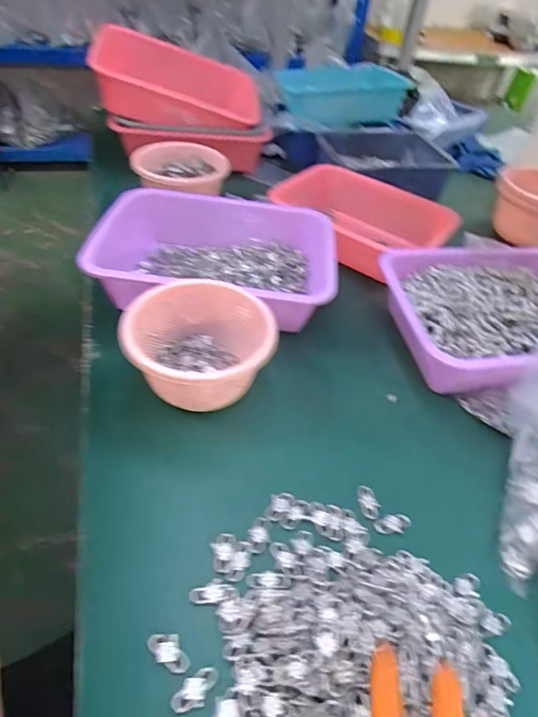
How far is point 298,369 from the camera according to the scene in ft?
1.754

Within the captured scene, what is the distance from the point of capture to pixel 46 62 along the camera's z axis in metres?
1.694

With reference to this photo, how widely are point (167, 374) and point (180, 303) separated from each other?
124 millimetres

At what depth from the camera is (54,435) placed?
1.247 meters

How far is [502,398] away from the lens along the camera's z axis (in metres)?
0.500

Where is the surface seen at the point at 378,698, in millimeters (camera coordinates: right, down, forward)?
(61, 188, 245)

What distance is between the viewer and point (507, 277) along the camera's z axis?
560 mm

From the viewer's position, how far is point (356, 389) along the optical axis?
52.2 cm

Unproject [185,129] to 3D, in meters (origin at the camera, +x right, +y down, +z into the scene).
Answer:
(-0.151, -0.415, 0.803)

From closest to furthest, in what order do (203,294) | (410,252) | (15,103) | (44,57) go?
(203,294) < (410,252) < (44,57) < (15,103)

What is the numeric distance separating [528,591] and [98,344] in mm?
503

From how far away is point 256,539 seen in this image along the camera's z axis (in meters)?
0.383

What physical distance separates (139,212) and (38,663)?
55.7cm

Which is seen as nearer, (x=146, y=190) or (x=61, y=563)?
(x=146, y=190)

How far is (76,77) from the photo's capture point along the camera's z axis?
1725mm

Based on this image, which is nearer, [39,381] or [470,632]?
[470,632]

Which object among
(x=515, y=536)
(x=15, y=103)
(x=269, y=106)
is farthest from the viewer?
(x=15, y=103)

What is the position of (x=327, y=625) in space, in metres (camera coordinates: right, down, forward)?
(0.042, 0.190, 0.315)

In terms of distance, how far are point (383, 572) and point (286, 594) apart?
8.3 cm

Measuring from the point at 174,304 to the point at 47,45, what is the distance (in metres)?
1.799

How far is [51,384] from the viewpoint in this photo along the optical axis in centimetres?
138.7

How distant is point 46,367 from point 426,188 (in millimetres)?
1240

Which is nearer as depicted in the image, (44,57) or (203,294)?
(203,294)
